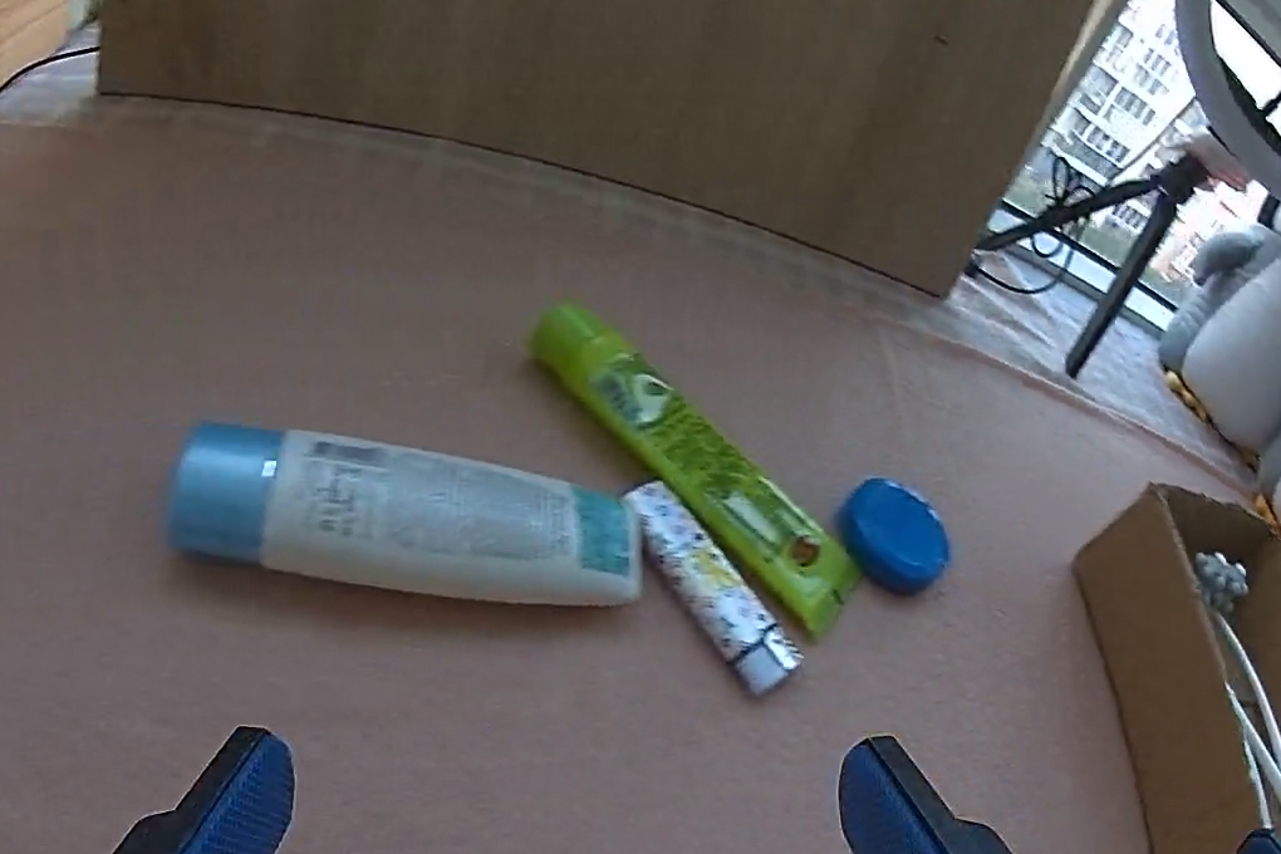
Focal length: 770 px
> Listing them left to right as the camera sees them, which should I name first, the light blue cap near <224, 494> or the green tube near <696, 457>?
The light blue cap.
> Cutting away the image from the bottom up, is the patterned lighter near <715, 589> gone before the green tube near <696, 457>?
Yes.
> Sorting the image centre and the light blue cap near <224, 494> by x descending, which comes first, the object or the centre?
The centre.
